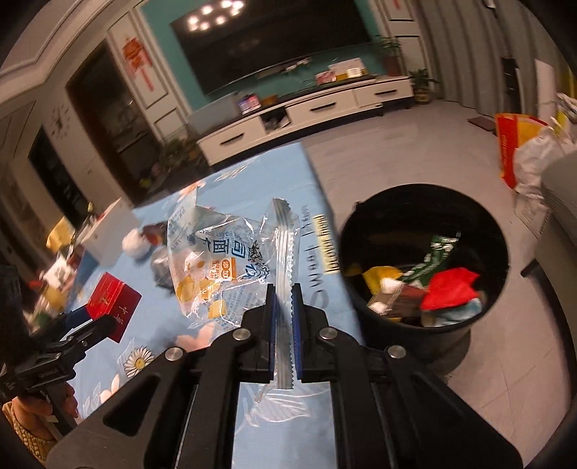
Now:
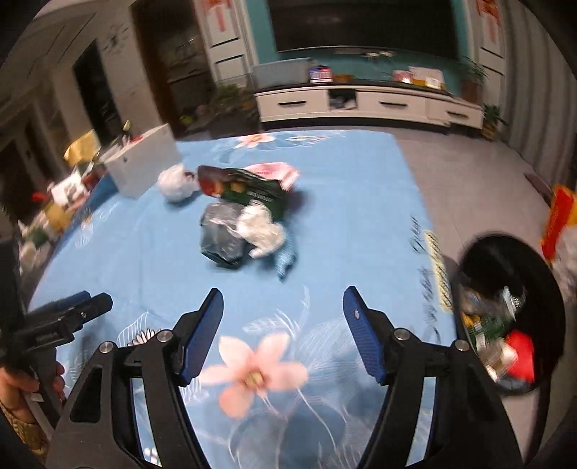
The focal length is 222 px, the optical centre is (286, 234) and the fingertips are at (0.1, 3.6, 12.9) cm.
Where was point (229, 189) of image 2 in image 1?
[165, 236]
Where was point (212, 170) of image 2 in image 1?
[150, 227]
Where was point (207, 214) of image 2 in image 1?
[153, 258]
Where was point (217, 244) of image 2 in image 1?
[164, 277]
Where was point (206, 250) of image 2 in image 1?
[158, 283]
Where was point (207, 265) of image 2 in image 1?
[165, 294]
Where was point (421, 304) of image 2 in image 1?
[307, 275]
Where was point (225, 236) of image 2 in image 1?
[165, 269]
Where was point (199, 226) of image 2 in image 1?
[150, 268]
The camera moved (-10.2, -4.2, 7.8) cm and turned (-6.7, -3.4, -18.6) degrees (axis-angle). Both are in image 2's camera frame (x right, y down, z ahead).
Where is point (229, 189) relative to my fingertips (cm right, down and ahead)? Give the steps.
Same point in image 1: (165, 236)
Lens distortion: too large to triangulate
Depth by eye: about 27.9 cm
Right of the camera: about -7.4 cm
Down from the camera: about -5.8 cm
From the fingertips = (right, down, depth) - fingertips = (-7.4, -5.8, 27.9) - (0.1, 3.6, 12.9) = (-7.5, -9.4, 15.0) cm
Between the fingers? no
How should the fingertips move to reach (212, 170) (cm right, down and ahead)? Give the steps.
Same point in image 1: (150, 227)
Lens distortion: too large to triangulate
Depth by eye: about 27.2 cm
Right of the camera: about -9.7 cm
Down from the camera: about -8.4 cm
From the fingertips = (right, down, depth) - fingertips = (-9.7, -8.4, 27.2) - (0.1, 3.6, 12.9) = (-9.8, -12.0, 14.3) cm
Between the fingers? no
